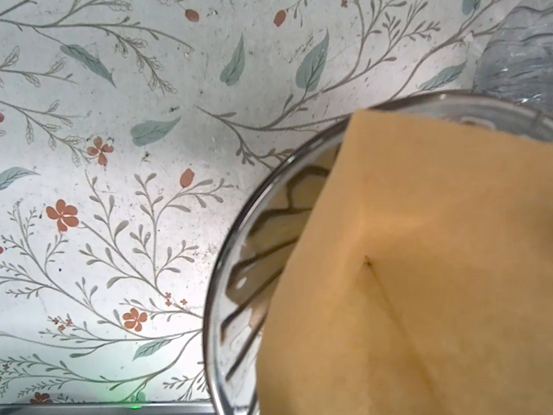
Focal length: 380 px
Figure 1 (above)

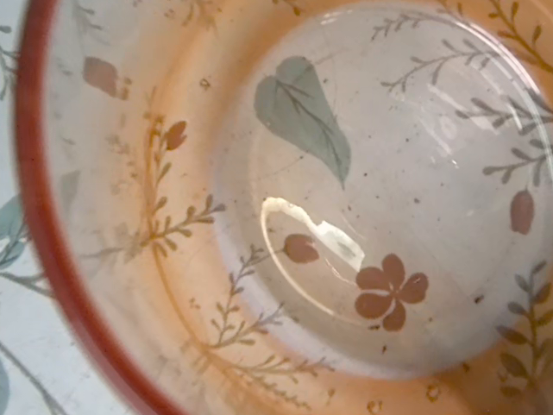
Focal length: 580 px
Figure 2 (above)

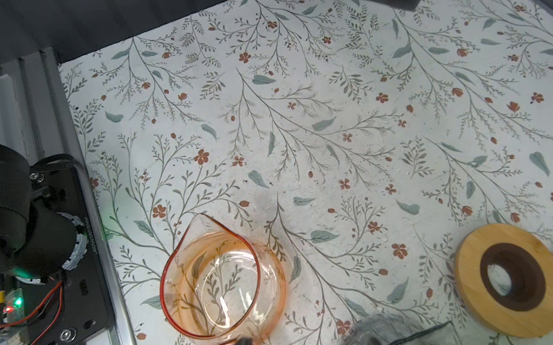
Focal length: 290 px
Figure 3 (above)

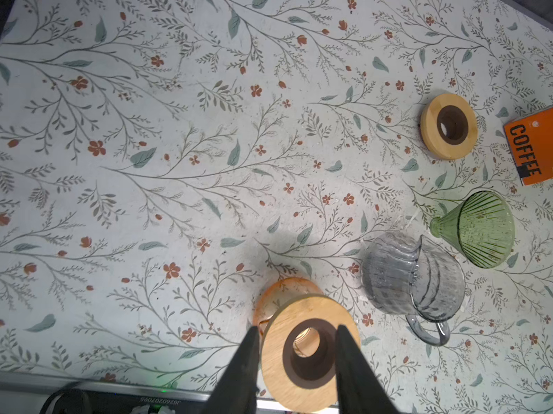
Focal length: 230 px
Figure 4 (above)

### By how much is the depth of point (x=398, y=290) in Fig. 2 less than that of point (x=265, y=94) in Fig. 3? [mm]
267

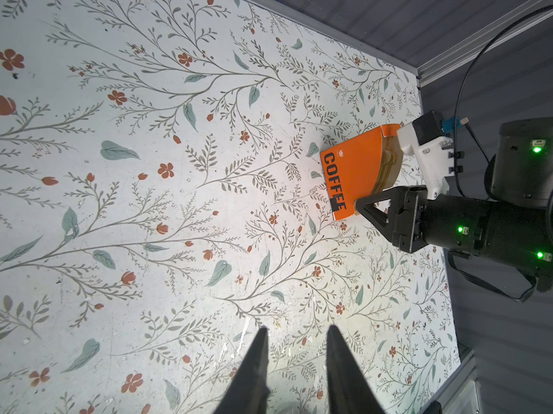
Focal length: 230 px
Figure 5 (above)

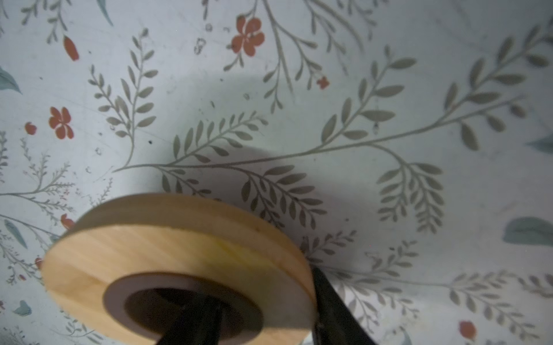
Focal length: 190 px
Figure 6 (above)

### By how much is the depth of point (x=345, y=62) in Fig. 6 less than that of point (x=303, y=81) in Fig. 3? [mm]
341

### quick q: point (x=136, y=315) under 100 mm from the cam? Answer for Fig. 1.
No.

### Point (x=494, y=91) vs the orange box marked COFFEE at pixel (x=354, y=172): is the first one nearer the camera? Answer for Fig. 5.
No.

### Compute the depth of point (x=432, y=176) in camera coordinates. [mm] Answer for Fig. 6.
73

